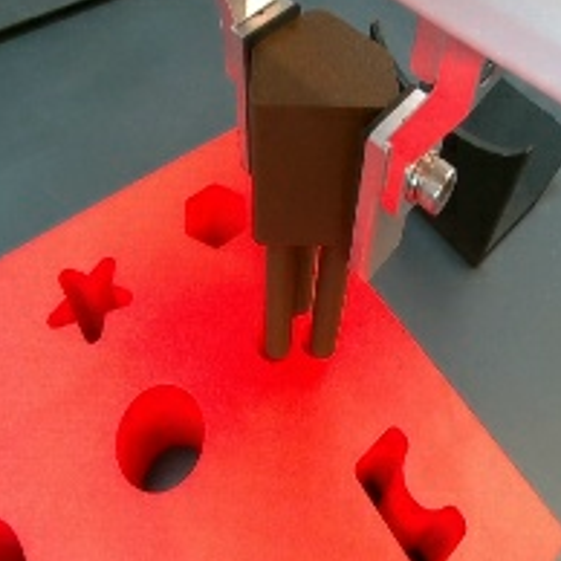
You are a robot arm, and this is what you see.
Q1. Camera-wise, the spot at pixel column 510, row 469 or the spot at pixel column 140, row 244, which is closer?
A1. spot at pixel column 510, row 469

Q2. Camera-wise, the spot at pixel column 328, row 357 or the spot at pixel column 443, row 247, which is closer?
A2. spot at pixel column 328, row 357

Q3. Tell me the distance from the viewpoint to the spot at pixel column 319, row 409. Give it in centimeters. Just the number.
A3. 19.3

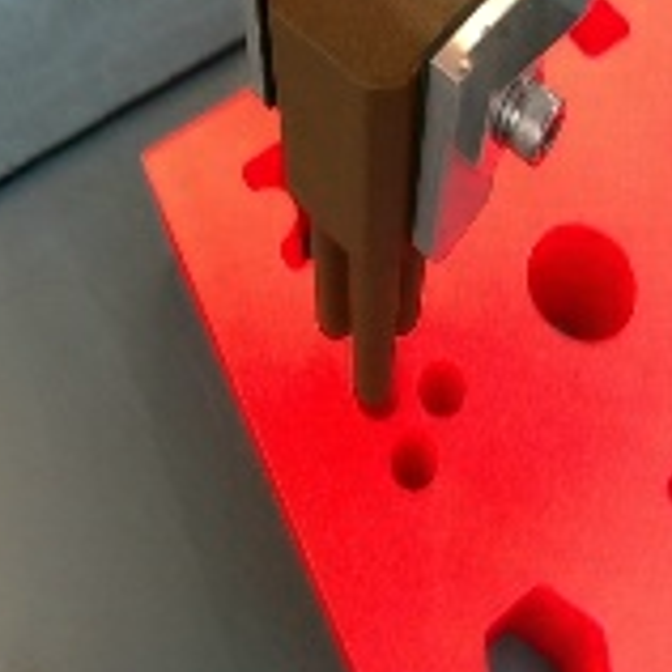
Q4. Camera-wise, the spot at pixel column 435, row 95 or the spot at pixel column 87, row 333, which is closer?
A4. spot at pixel column 435, row 95

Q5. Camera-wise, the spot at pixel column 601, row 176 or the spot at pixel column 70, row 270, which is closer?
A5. spot at pixel column 601, row 176

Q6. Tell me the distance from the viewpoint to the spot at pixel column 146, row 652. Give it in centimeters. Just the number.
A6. 23.3

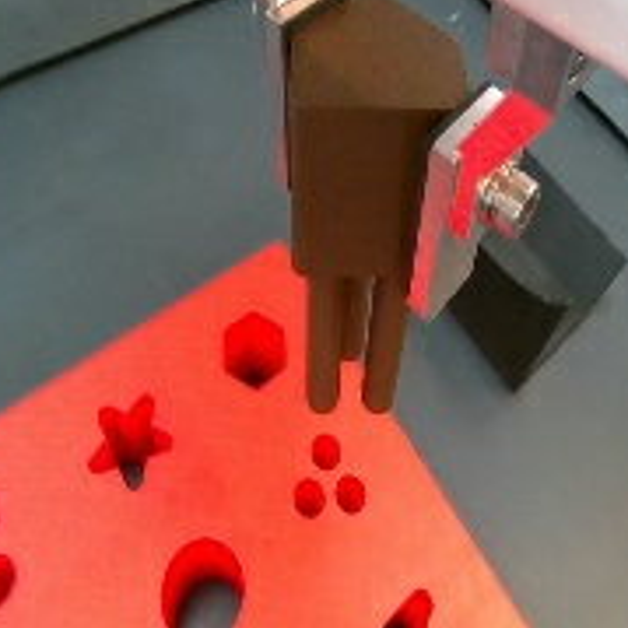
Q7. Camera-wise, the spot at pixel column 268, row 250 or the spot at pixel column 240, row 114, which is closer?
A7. spot at pixel column 268, row 250

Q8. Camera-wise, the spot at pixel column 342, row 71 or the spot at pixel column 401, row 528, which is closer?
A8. spot at pixel column 342, row 71

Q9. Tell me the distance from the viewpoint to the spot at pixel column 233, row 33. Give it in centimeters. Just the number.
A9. 48.1

